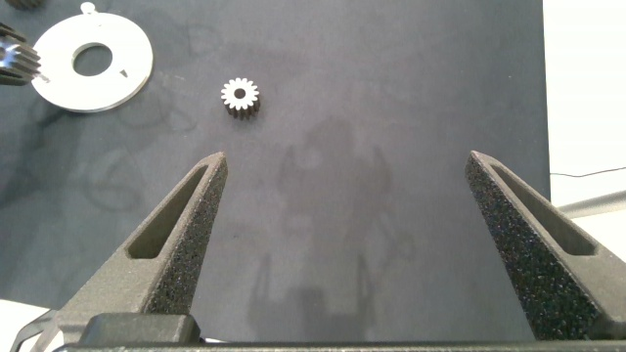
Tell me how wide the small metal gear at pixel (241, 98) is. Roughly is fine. 4 centimetres
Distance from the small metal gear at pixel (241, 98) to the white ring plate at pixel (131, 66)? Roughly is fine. 14 centimetres
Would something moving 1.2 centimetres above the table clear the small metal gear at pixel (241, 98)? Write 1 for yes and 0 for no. 0
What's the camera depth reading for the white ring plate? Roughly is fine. 39 centimetres
